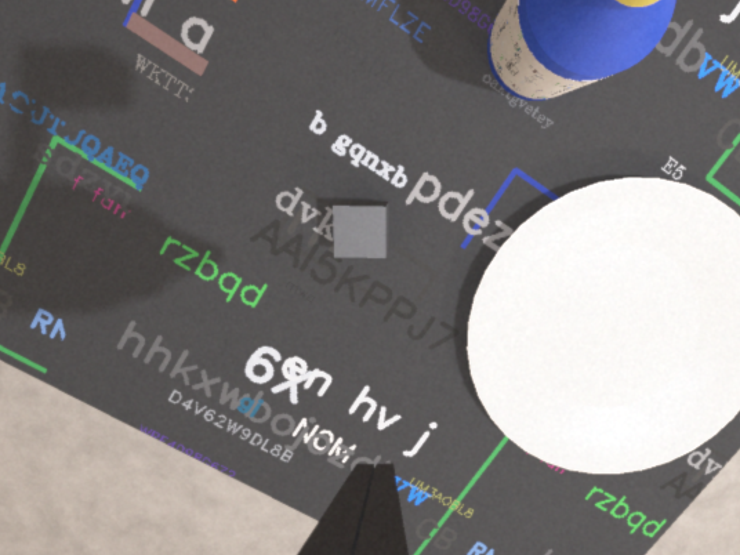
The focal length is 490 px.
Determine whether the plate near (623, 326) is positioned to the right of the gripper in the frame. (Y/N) Y
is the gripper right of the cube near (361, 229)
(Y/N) Y
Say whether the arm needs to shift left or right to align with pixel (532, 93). For alignment with pixel (532, 93), the direction of travel is right.
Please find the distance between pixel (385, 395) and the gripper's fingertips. The distance from the fingertips to pixel (385, 395) is 26.6 centimetres.
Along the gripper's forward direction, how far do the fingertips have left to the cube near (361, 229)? Ignoring sideways offset, the cube near (361, 229) is ahead of the fingertips along the approach axis by 20.9 centimetres.
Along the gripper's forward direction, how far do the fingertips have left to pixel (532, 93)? The remaining forward travel before the fingers are even with pixel (532, 93) is 21.2 centimetres.
